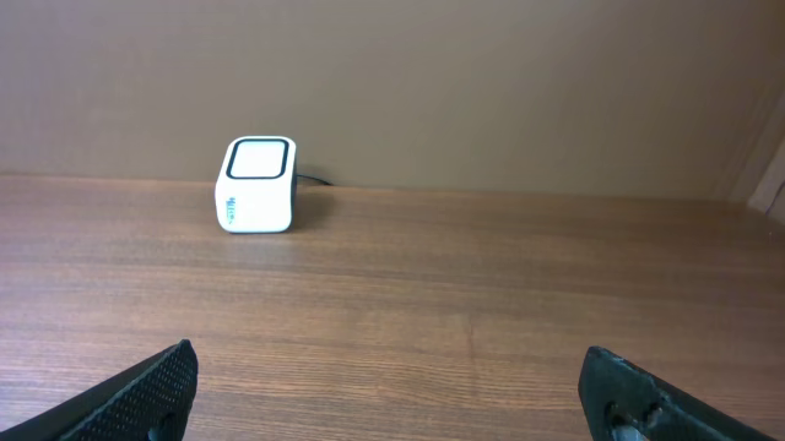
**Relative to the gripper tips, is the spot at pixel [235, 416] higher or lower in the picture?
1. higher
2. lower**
2

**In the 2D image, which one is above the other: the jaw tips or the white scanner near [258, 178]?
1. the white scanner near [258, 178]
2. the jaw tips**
1

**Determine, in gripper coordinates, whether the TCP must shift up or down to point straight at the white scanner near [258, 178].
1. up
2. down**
2

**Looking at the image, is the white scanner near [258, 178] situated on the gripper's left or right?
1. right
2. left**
2

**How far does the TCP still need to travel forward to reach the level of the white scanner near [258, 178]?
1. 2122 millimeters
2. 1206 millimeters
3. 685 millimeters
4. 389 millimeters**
4

